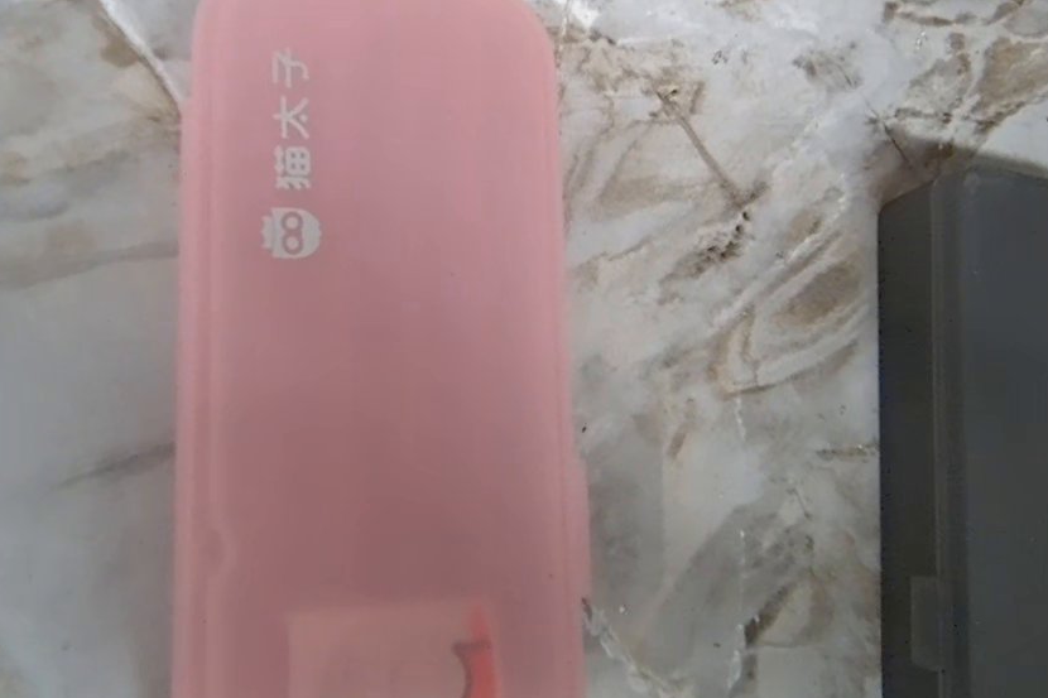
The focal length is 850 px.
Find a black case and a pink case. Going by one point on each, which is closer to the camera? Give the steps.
Black case: pixel (1041, 525), depth ≈ 18.7 cm
Pink case: pixel (384, 535), depth ≈ 15.3 cm
Compare the depths: 15.3 < 18.7
Closer: pink case
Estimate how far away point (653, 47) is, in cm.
20.5
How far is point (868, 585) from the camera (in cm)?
20.2
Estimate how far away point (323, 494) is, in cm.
15.1
